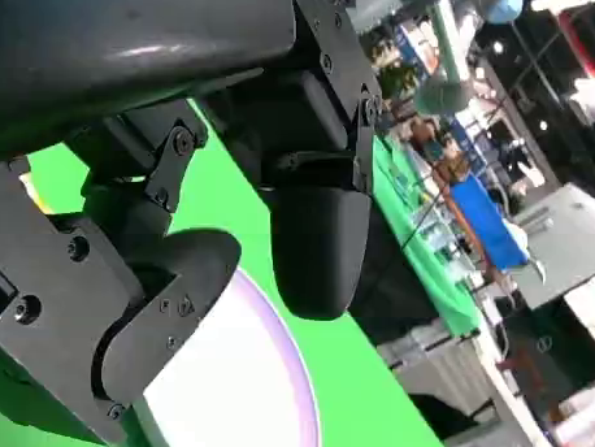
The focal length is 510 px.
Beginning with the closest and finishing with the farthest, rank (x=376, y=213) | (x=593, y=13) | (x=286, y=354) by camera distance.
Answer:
(x=286, y=354) → (x=376, y=213) → (x=593, y=13)

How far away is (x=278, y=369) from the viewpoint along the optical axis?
44.0 centimetres

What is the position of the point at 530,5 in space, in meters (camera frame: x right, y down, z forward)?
(2.484, -2.328, 5.256)

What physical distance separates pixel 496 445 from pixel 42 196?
134.0 cm

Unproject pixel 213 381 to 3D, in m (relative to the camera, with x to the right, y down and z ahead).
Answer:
(-0.058, 0.110, 0.364)

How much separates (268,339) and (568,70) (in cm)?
623.1

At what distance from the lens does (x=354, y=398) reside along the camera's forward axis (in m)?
0.574

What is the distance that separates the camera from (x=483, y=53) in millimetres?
5614

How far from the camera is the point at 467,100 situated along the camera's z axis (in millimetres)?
1657

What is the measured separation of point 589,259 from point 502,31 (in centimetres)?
485.3

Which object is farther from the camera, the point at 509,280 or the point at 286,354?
the point at 509,280

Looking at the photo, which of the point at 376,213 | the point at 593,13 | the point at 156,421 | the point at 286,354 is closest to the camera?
the point at 156,421

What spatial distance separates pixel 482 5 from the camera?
5.684ft

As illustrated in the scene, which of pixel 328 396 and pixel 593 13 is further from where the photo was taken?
pixel 593 13

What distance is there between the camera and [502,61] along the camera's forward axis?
5592mm

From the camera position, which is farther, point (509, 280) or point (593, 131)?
point (593, 131)

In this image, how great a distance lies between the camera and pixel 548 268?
4.886 ft

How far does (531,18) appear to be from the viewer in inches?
209.35

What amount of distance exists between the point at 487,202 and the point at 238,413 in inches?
37.97

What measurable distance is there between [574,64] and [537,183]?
139.6cm

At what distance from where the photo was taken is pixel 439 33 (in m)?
1.573

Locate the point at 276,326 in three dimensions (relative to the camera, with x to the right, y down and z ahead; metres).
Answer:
(-0.018, 0.089, 0.449)

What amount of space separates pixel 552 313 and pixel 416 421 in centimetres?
98.0
